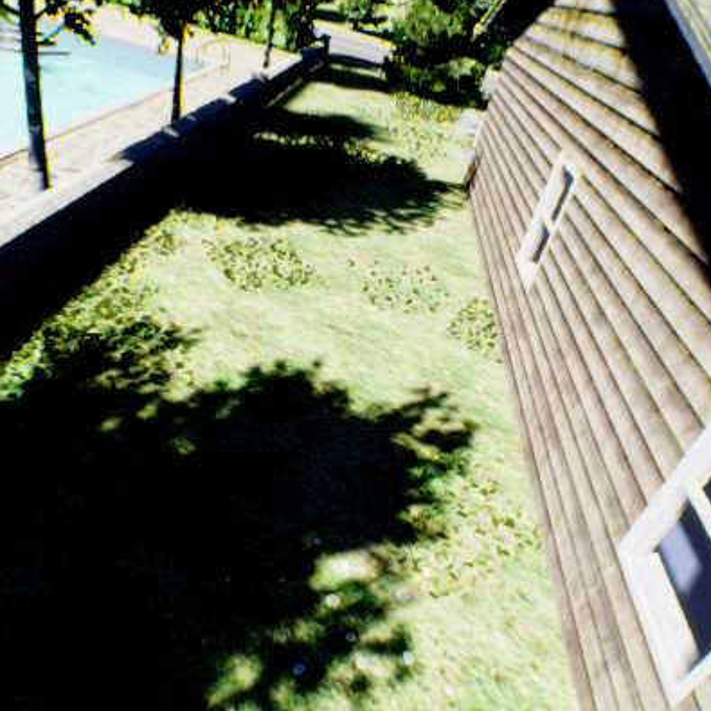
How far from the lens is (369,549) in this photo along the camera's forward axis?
4788 mm

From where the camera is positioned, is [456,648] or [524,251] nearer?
[456,648]

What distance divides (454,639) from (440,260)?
699cm

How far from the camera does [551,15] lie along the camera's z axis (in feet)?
31.6

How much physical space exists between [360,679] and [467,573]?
4.31ft

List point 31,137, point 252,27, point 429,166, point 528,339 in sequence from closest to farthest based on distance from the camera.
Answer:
point 528,339, point 31,137, point 429,166, point 252,27

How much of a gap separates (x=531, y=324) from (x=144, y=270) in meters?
4.97

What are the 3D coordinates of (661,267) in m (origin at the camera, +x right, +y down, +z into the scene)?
(2.34, -0.68, 4.36)

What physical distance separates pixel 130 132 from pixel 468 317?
8.23m

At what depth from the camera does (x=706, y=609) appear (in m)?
5.10

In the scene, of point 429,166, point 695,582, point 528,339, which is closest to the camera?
point 695,582

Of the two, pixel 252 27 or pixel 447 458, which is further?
pixel 252 27

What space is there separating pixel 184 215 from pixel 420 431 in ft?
18.0

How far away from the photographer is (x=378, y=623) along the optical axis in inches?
169

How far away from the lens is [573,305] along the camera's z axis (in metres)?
5.84

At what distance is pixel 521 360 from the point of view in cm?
699

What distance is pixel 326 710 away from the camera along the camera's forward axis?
372cm

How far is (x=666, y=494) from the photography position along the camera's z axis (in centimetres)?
369

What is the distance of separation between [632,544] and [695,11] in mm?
3471

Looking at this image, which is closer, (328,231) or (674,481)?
(674,481)

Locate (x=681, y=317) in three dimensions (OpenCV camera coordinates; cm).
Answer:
(225, -27, 396)

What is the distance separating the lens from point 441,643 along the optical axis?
14.0ft

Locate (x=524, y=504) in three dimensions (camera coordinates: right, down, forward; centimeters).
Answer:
(165, 144, 564)
